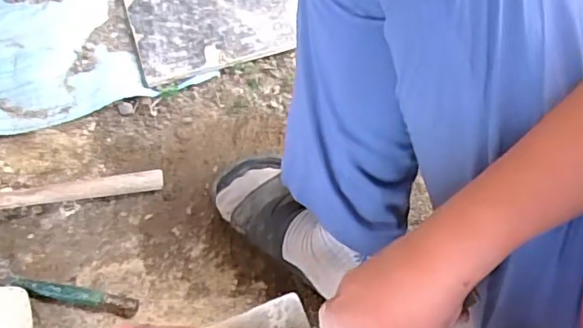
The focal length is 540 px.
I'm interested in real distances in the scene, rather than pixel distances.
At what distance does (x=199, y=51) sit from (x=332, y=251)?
0.38m

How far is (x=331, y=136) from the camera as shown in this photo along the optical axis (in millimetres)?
514

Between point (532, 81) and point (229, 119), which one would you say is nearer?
point (532, 81)

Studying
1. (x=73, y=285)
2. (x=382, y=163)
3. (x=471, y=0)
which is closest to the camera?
(x=471, y=0)

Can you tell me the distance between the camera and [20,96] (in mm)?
766

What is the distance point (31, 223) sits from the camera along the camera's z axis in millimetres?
694

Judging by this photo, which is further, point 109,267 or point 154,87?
point 154,87

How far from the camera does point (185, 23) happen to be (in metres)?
0.80

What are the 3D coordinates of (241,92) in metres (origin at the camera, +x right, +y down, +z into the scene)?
(-0.073, -0.105, 0.786)

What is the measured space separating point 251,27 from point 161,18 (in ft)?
0.45

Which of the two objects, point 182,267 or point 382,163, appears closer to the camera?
point 382,163

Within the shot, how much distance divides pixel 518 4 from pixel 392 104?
5.28 inches

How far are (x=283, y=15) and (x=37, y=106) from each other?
15.19 inches

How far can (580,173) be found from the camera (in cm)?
31.2

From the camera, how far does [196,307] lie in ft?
2.12

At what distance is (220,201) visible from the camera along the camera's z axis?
0.69 metres

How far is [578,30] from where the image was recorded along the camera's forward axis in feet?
1.34

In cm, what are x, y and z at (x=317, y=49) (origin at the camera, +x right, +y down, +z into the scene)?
(2.3, -10.2, 47.4)

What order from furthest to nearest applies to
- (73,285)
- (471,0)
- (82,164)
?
(82,164) → (73,285) → (471,0)

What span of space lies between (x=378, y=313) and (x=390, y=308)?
10mm

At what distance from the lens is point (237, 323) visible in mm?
507

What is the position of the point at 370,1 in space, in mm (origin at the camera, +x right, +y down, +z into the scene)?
(65, -134, 441)
